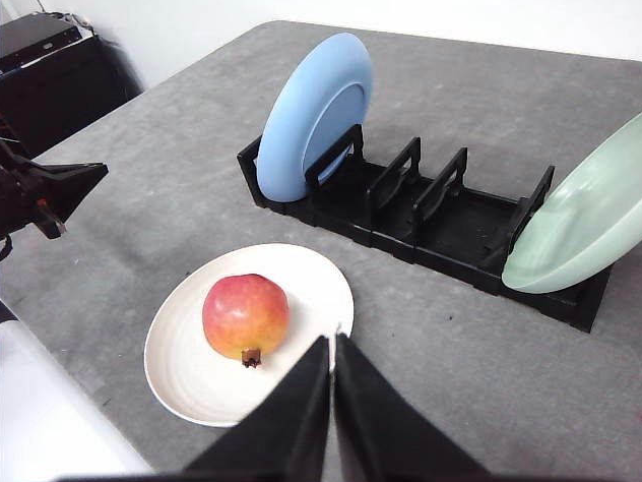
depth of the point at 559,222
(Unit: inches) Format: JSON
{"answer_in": 17.4}
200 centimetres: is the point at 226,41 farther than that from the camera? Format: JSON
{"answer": false}
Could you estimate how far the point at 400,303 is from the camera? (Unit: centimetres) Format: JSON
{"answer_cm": 44.7}
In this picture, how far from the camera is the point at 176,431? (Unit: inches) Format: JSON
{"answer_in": 15.8}
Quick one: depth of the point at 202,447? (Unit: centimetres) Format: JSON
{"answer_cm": 38.6}
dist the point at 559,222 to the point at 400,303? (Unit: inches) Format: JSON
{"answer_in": 6.8}
